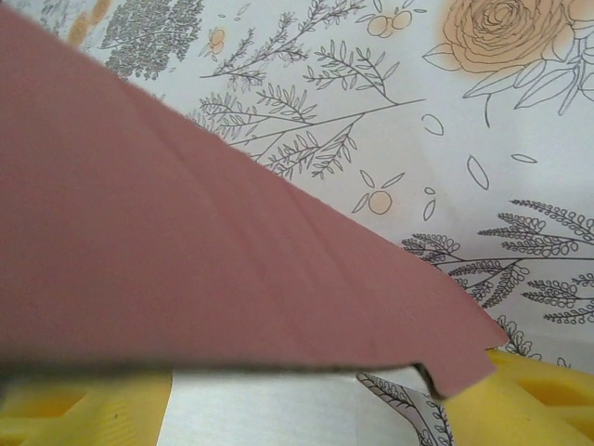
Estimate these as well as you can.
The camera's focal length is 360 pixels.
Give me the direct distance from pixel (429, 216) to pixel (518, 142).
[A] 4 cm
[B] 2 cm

[A]

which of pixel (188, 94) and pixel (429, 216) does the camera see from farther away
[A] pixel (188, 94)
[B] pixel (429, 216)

[A]

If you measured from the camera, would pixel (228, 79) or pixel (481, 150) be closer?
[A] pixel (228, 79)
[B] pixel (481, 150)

[B]

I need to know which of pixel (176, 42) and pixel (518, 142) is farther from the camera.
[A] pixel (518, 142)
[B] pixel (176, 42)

[B]

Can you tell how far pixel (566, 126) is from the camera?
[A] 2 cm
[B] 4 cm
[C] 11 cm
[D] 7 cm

[C]

